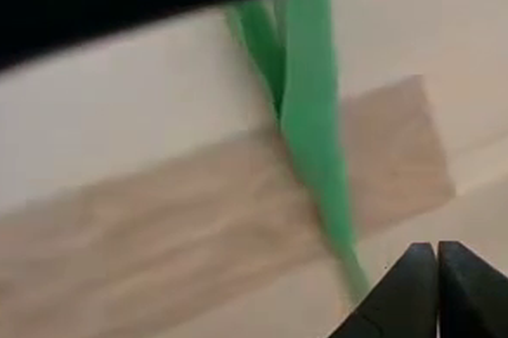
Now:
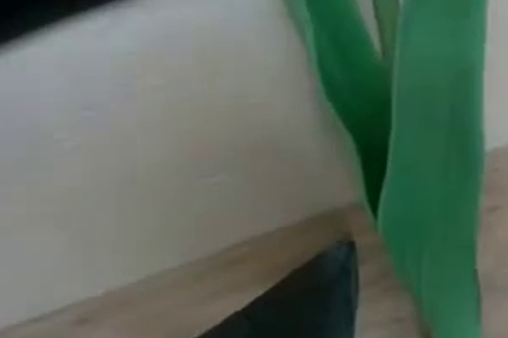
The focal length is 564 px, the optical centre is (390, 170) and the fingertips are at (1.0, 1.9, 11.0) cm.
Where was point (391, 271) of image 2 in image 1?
[289, 174]
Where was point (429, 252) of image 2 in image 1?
[314, 158]
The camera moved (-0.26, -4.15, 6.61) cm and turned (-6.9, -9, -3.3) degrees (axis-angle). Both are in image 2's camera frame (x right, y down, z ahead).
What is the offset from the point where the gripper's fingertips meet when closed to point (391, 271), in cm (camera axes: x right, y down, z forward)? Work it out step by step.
Same point in image 1: (289, 174)
Lens distortion: small
With the camera's turn undone = (289, 174) rotated by (6.9, 9, 3.3) degrees = (380, 103)
Shift in y = 103 - 271 = -168 px
Pixels from centre = 103 - 170 = -67 px
Depth = (focal length * move down - pixels from centre * move ahead) / shift = (564 * (-4.15) - (-67) * 6.61) / (-168) = (-2340.6 - (-442.87)) / (-168) = -1897.73 / (-168) = 11.3 cm
Right of the camera = (x - centre x) * depth / focal length = (391 - 390) * 11.3 / 564 = 0.0 cm
Down from the camera = (y - centre y) * depth / focal length = (271 - 170) * 11.3 / 564 = 2.0 cm
From the fingertips = (right, down, depth) - fingertips = (0.0, 2.0, 11.3) - (1.0, 1.9, 11.0) = (-1.0, 0.1, 0.3) cm
Between the fingers? yes
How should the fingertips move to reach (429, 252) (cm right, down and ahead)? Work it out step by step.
Same point in image 1: (314, 158)
Lens distortion: small
With the camera's turn undone = (314, 158) rotated by (6.9, 9, 3.3) degrees = (406, 88)
Shift in y = 88 - 252 = -164 px
Pixels from centre = 88 - 170 = -82 px
Depth = (focal length * move down - pixels from centre * move ahead) / shift = (564 * (-4.15) - (-82) * 6.61) / (-164) = (-2340.6 - (-542.02)) / (-164) = -1798.58 / (-164) = 11.0 cm
Right of the camera = (x - centre x) * depth / focal length = (429 - 390) * 11.0 / 564 = 0.8 cm
Down from the camera = (y - centre y) * depth / focal length = (252 - 170) * 11.0 / 564 = 1.6 cm
From the fingertips = (right, down, depth) - fingertips = (0.8, 1.6, 11.0) - (1.0, 1.9, 11.0) = (-0.2, -0.3, 0.0) cm
Between the fingers? yes
